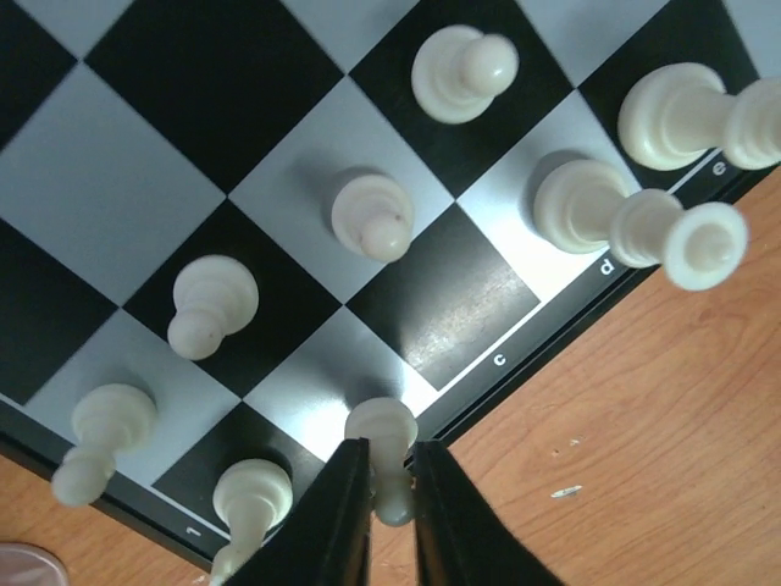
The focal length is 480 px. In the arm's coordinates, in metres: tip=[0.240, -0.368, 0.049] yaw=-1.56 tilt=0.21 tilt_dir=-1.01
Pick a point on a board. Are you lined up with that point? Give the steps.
Board: at (175, 133)
Spot straight below the gripper: (393, 469)
Offset right in the picture ≈ -0.037 m
Offset up in the picture ≈ 0.064 m
Picture right, in the arm's axes = (cos(yaw), sin(yaw)) = (cos(-1.56), sin(-1.56)) = (0.011, -1.000)
Picture up, in the arm's axes = (-sin(yaw), cos(yaw)) = (1.000, 0.011)
Move = offset right · picture right + offset up · picture up = -0.037 · (0.011, -1.000) + 0.064 · (1.000, 0.011) = (0.064, 0.038) m
New position = tip + move = (0.240, -0.368) + (0.064, 0.038) = (0.304, -0.330) m
Length of the move = √(0.064² + 0.038²) = 0.074 m
Lined up (within 0.02 m)? 0.074 ≥ 0.02, so no
